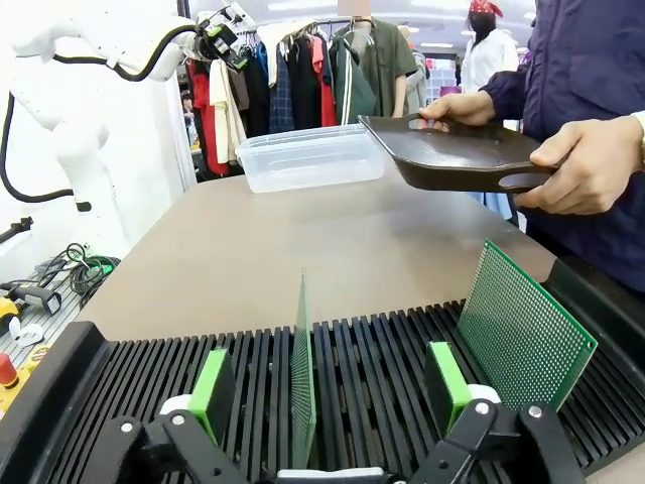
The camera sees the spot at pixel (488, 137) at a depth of 0.57 metres.
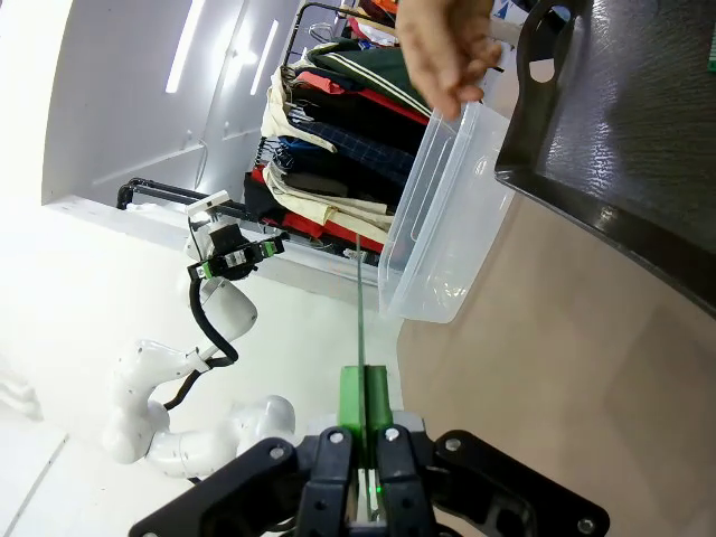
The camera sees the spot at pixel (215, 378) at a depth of 2.01 metres.
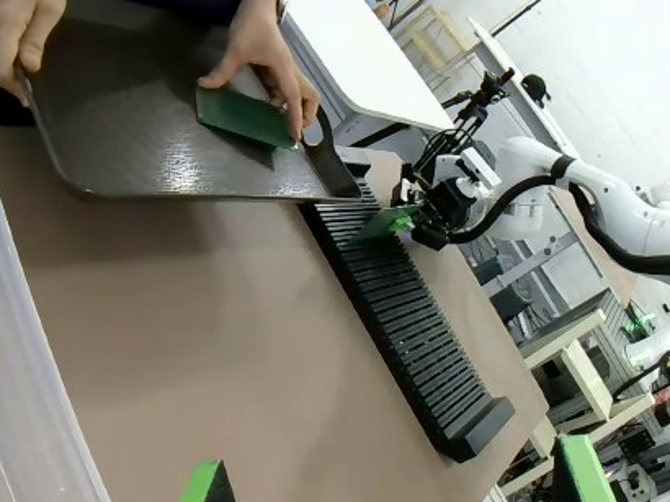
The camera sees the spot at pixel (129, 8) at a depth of 0.60 metres.
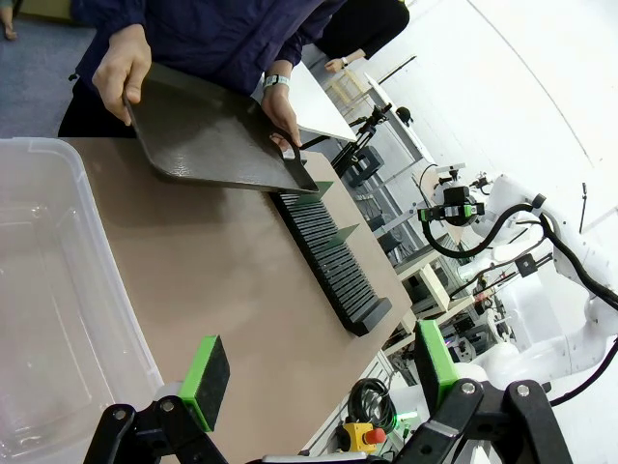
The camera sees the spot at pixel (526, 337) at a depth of 2.63 metres.
